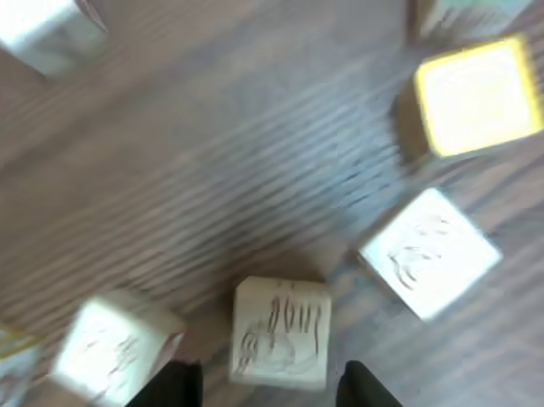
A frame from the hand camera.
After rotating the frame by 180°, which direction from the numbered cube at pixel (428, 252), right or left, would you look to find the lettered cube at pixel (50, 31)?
right
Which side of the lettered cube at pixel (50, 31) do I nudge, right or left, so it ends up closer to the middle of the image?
left
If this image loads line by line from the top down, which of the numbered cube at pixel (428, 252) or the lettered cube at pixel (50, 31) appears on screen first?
the lettered cube
